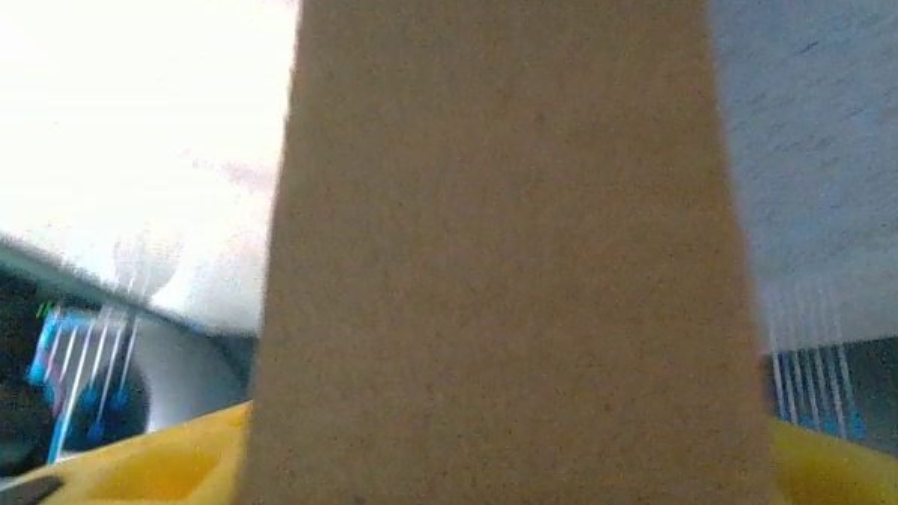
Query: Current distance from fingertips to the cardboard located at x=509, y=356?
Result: 3.7 centimetres.
